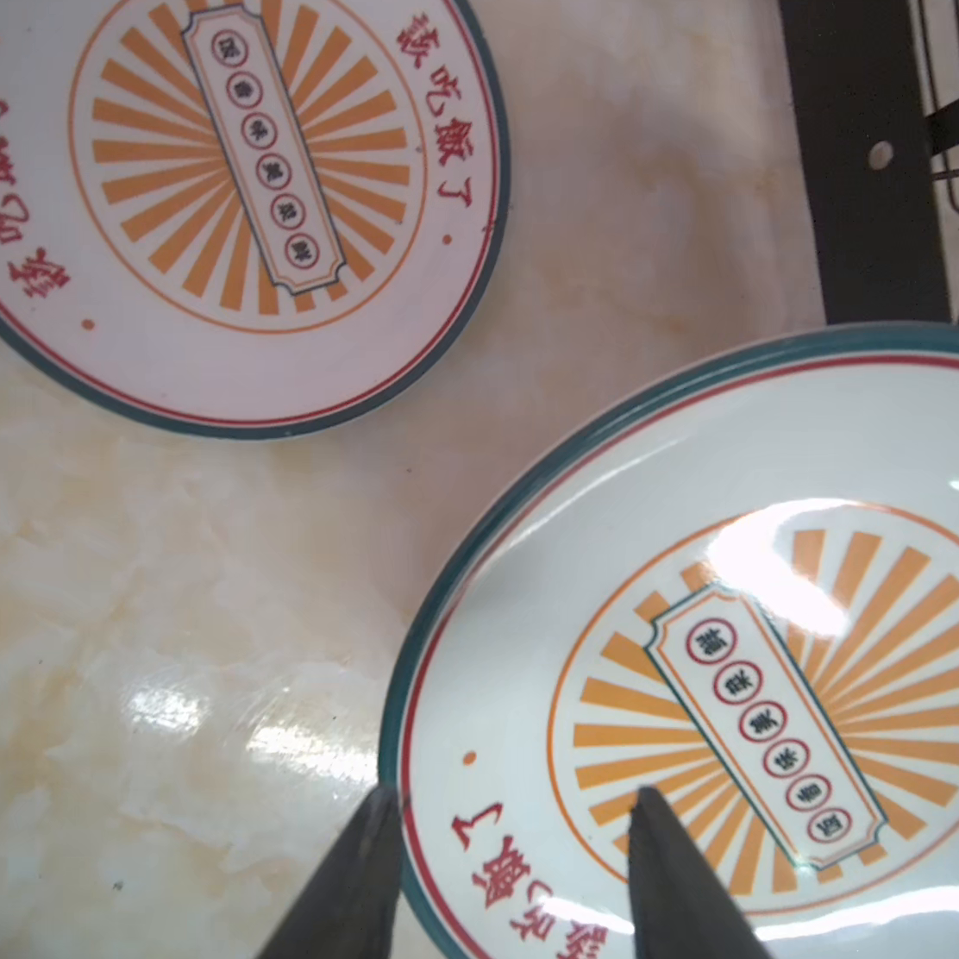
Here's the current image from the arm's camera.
What distance is the plate at pixel (201, 162) from the robot's fingertips, in cm? -> 20.8 cm.
